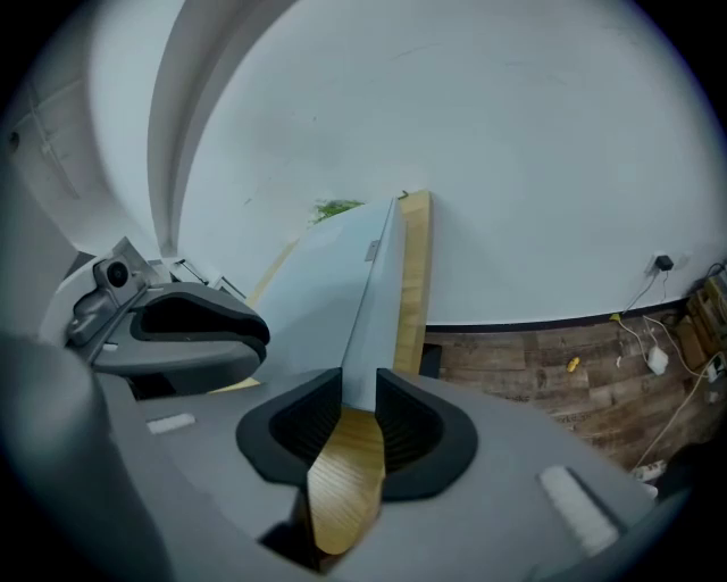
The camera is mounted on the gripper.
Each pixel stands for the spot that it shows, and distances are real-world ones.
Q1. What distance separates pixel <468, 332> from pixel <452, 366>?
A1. About 20.9 cm.

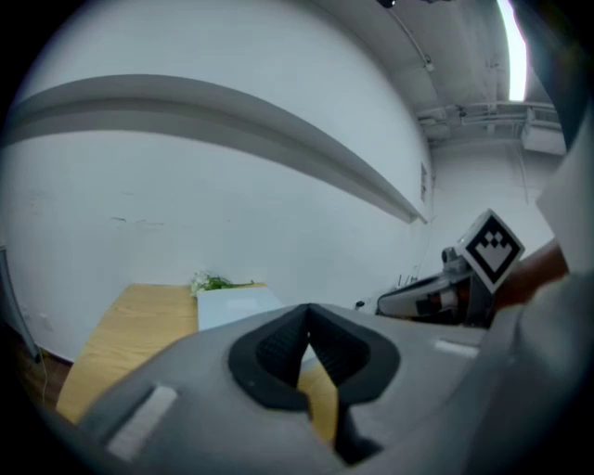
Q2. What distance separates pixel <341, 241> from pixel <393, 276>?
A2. About 144.1 cm.

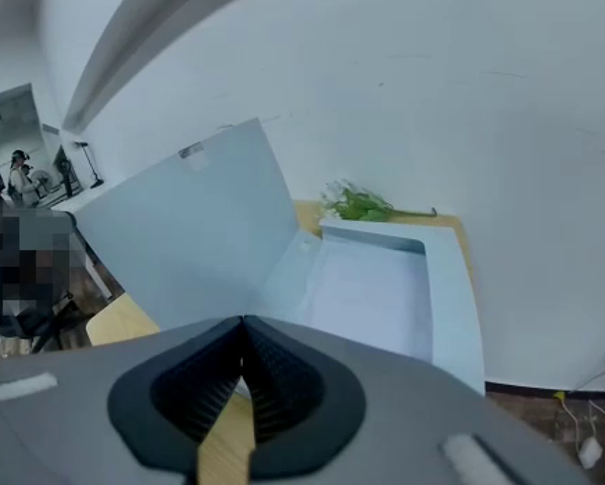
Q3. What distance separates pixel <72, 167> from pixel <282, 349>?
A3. About 327.0 cm.

